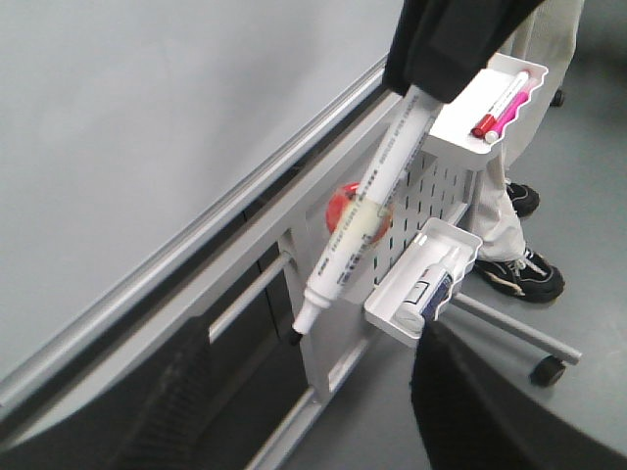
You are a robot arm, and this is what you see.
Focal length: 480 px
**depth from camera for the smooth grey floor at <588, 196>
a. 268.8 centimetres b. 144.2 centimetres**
b

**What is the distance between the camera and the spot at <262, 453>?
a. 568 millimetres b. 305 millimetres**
a

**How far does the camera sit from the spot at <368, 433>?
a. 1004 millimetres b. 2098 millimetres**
a

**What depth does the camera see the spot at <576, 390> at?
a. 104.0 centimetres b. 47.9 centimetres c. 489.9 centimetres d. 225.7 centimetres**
a

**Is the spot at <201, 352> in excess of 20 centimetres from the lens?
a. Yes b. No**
b

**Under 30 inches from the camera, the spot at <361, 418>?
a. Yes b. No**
b

